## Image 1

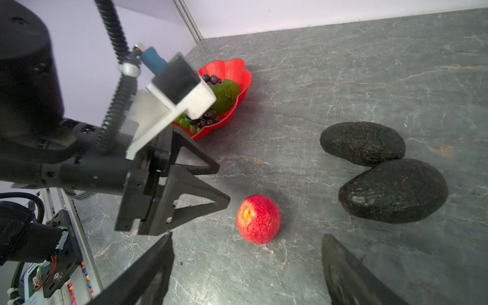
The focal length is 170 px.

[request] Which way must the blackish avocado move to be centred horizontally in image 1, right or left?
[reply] Left.
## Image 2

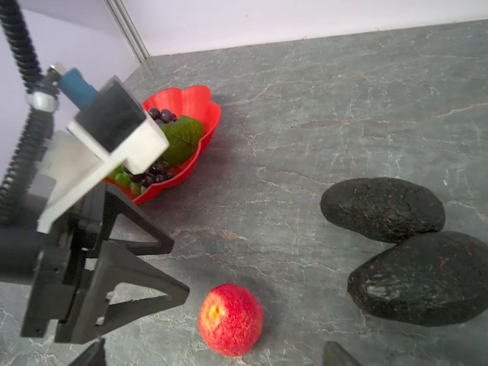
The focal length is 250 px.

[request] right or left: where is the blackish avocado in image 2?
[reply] Right.
